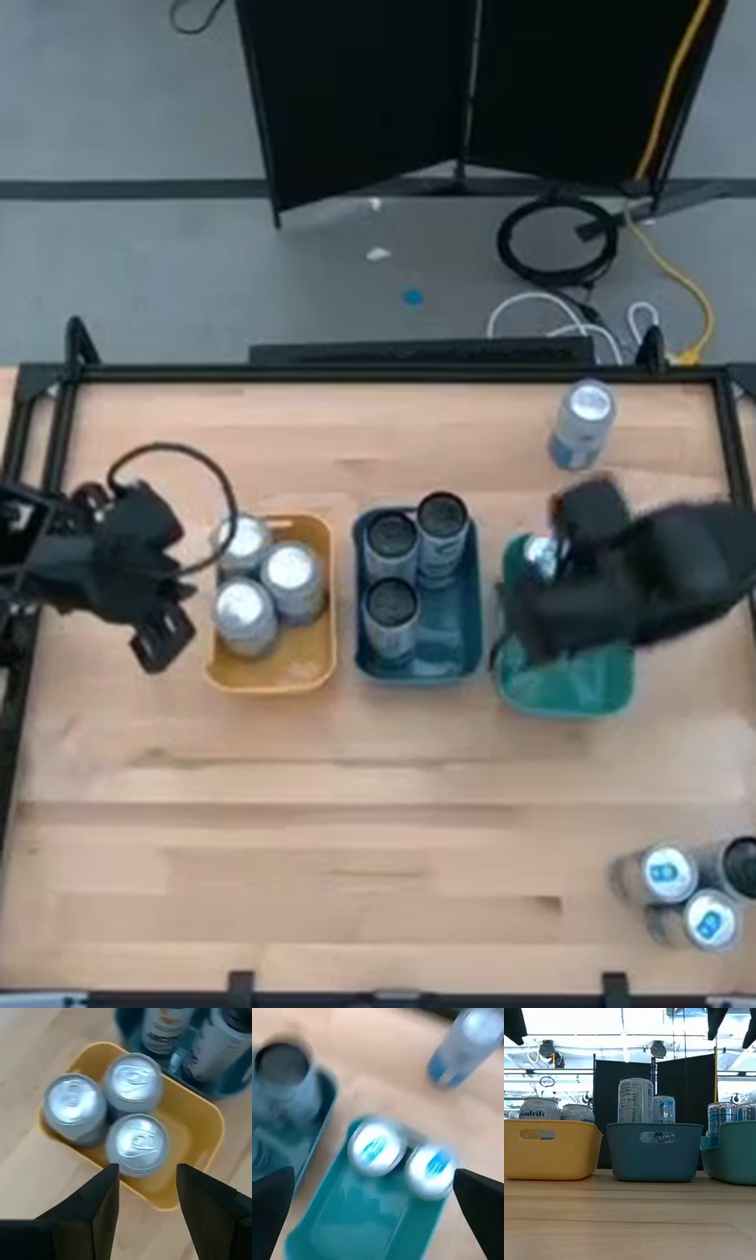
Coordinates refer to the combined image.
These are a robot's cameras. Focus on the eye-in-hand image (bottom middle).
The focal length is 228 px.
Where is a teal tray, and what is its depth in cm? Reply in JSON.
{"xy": [338, 1217], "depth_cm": 32.6}
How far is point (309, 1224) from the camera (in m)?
0.317
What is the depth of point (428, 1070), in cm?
38.1
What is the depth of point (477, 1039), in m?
0.271
